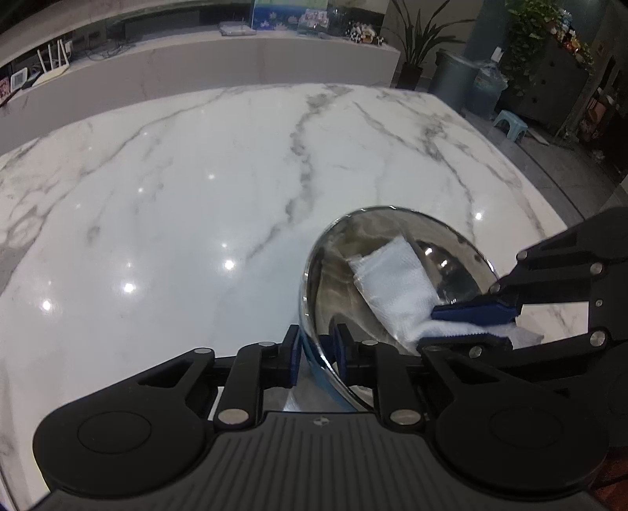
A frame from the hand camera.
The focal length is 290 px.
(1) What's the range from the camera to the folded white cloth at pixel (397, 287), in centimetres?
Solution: 18 centimetres
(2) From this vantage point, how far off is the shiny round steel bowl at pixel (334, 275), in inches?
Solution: 7 inches
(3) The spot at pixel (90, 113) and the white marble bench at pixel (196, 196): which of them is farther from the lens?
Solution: The spot at pixel (90, 113)
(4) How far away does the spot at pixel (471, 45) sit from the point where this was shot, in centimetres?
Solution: 149 centimetres
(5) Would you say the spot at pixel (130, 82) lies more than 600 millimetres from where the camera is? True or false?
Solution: True
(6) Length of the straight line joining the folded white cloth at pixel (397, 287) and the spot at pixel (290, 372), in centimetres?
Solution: 10 centimetres
